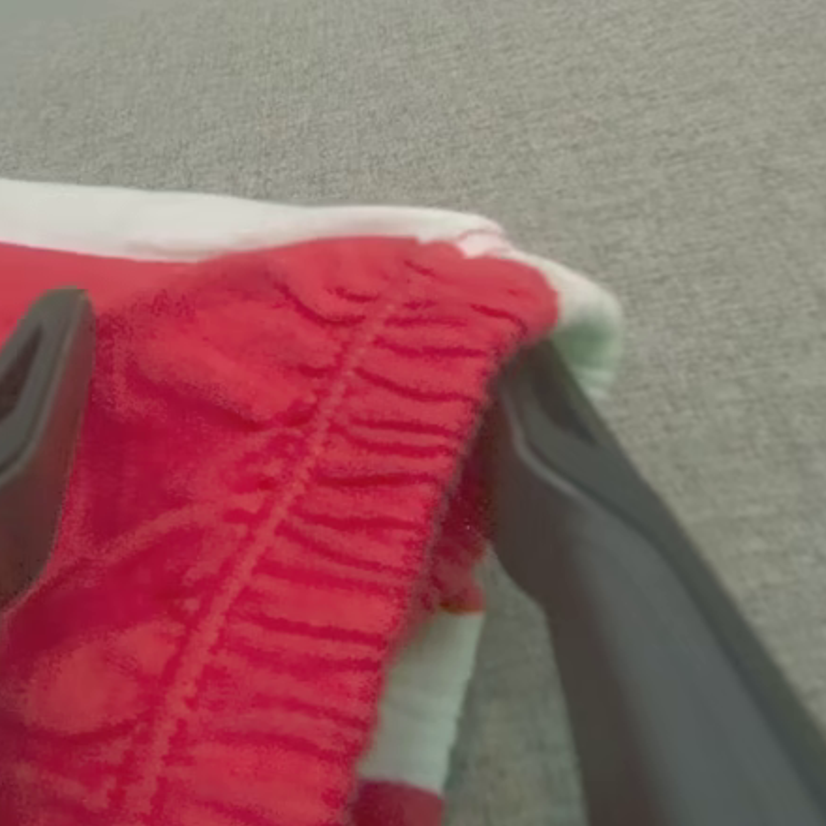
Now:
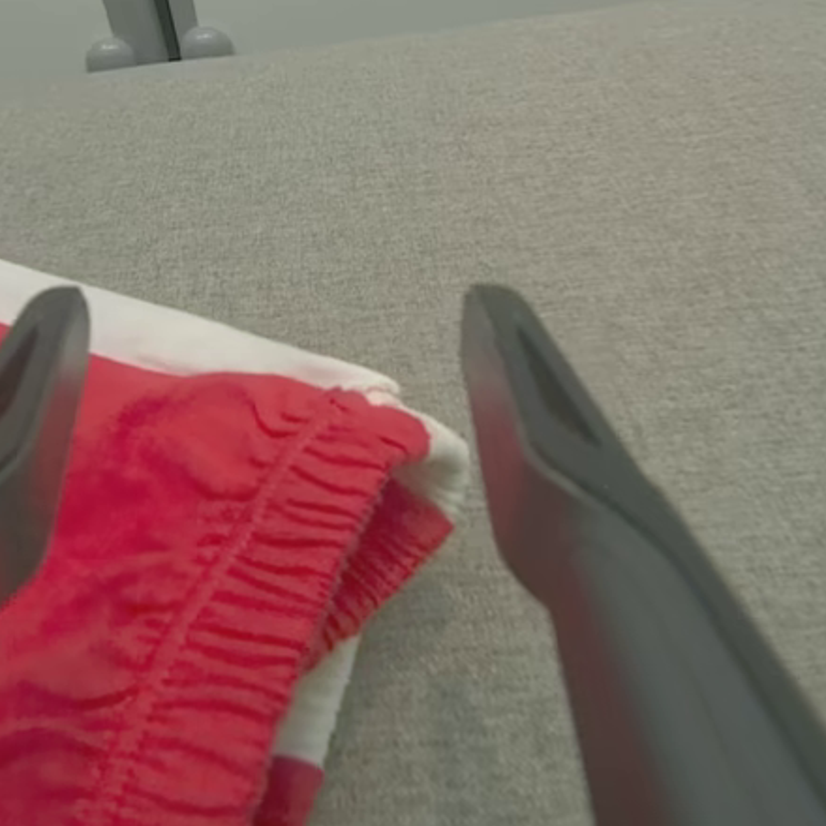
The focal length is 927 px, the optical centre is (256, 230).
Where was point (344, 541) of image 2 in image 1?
[439, 472]
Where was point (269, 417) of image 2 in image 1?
[320, 300]
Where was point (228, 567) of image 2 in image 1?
[279, 525]
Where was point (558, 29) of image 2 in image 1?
out of view
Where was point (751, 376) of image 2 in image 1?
out of view
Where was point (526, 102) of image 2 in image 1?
out of view
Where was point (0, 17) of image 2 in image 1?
out of view
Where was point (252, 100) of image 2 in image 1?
out of view
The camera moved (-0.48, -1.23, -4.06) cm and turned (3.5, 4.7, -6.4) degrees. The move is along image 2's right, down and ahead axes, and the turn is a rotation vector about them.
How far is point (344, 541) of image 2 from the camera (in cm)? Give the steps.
Match in image 1: (439, 472)
Lens distortion: small
Without the rotation = (439, 472) rotated by (-3.5, -4.7, 6.4) degrees = (333, 545)
Disparity in x = 333 - 344 = -11 px
Pixels from centre = 333 - 256 = 77 px
Depth = (focal length × move right - pixels from centre × move ahead) / disparity = (927 × (-0.48) - 77 × (-4.06)) / (-11) = (-444.96 - (-312.62)) / (-11) = -132.34 / (-11) = 12.0 cm
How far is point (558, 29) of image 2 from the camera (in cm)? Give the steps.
Match in image 1: out of view, so can't triangulate
Depth by eye ≈ 36.0 cm
